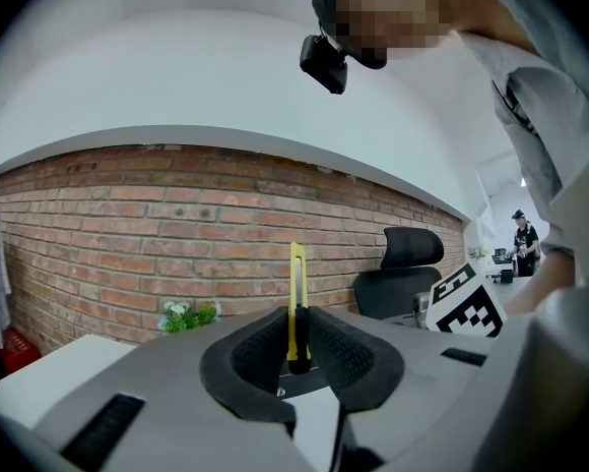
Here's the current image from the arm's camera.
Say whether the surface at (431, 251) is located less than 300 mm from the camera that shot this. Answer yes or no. no
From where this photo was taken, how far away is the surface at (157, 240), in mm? 409
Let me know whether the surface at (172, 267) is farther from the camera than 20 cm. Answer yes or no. yes
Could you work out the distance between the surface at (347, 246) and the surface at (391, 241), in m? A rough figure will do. 0.18
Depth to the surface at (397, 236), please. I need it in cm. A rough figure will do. 56
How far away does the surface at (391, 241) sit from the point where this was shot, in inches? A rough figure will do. 21
